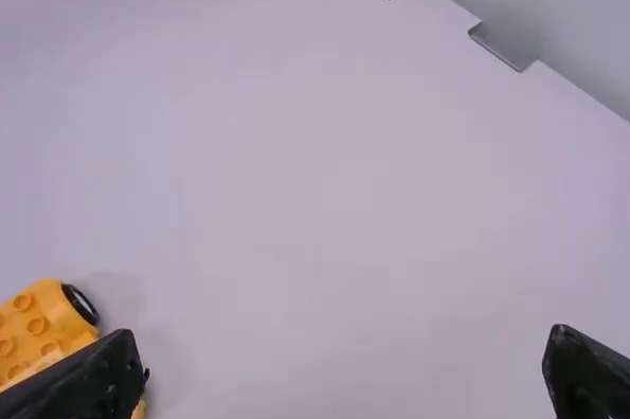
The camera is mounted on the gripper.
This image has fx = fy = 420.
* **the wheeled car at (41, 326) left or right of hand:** Left.
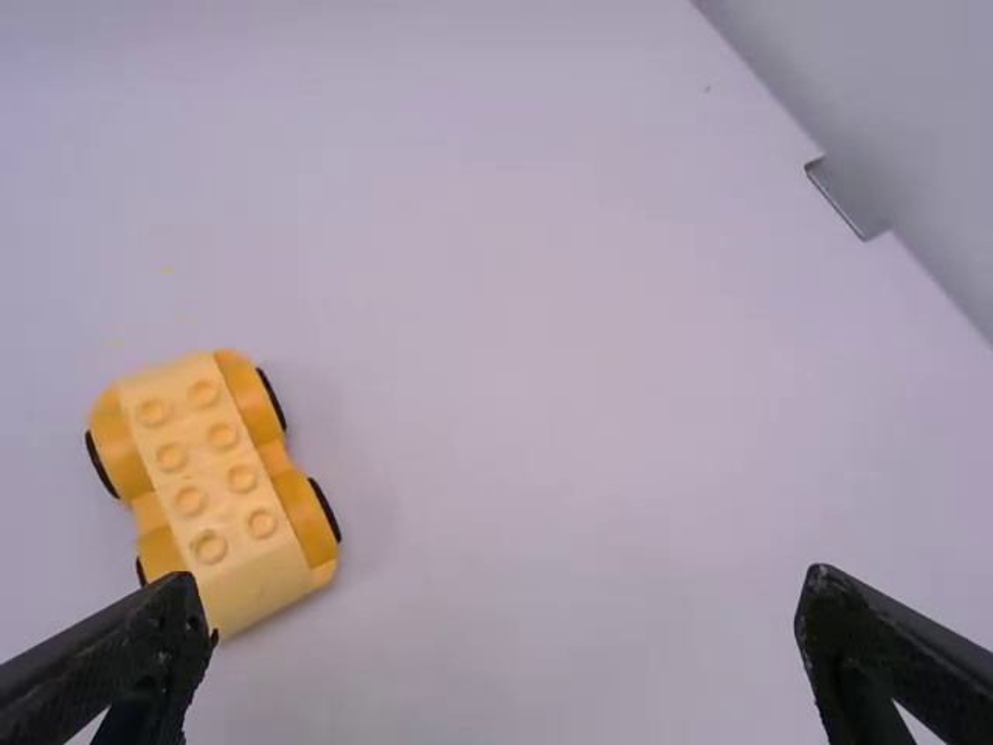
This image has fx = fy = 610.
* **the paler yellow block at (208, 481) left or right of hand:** Left.
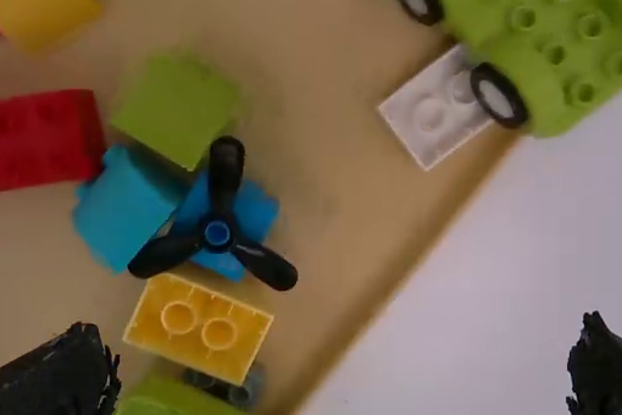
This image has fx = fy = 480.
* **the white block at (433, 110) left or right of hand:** Right.
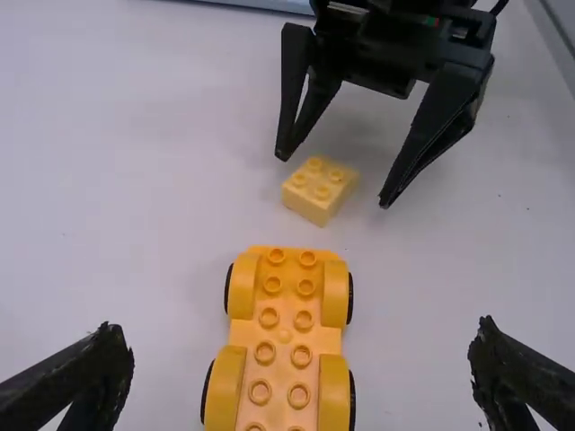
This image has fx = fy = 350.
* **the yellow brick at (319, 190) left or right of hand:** Right.
